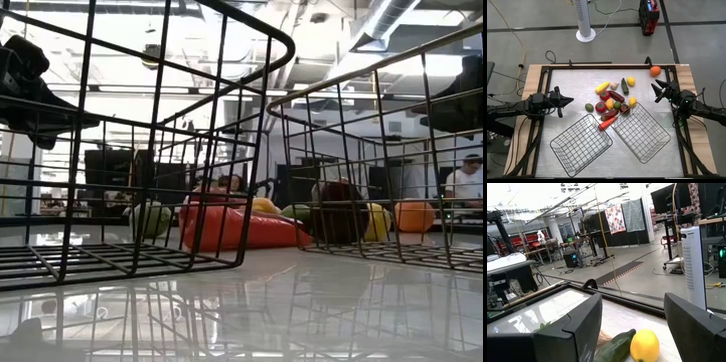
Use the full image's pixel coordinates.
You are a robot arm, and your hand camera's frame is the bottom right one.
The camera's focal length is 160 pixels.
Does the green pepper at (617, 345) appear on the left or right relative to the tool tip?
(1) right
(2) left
(2) left
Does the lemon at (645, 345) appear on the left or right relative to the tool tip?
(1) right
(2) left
(1) right
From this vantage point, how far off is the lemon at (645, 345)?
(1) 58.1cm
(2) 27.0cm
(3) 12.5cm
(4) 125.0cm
(2) 27.0cm
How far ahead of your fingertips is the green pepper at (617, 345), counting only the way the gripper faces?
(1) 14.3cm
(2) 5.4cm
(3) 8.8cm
(1) 14.3cm
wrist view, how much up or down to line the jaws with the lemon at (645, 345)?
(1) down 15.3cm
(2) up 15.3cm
(1) down 15.3cm
